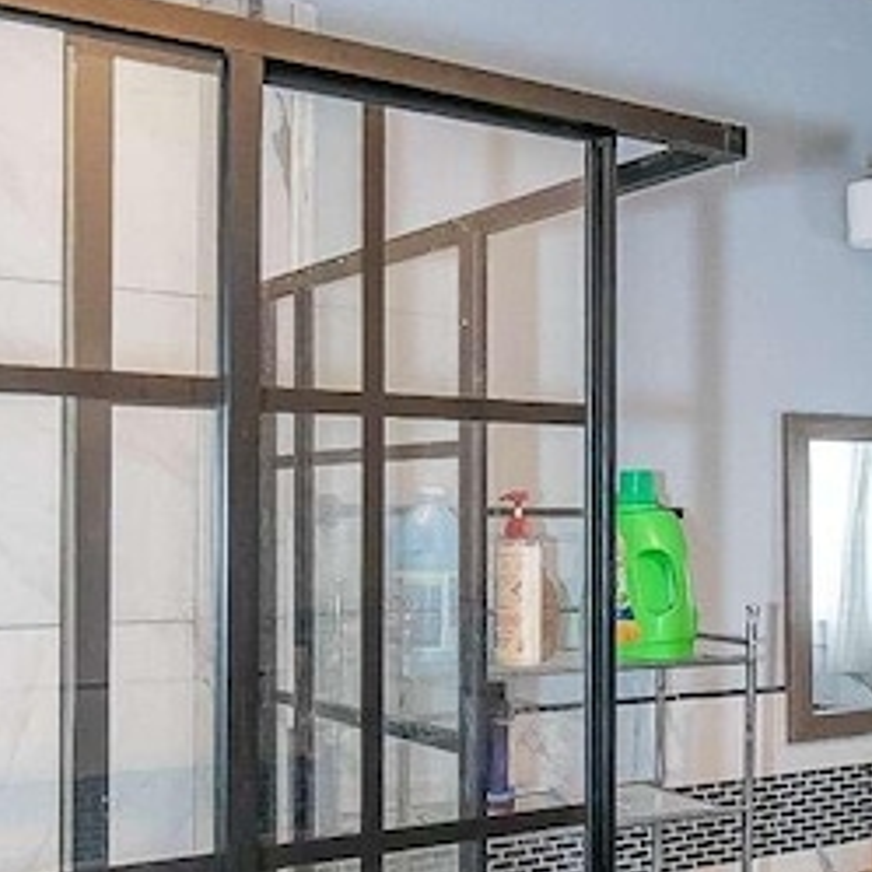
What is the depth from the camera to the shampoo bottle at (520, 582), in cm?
152.2
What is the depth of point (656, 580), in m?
2.27
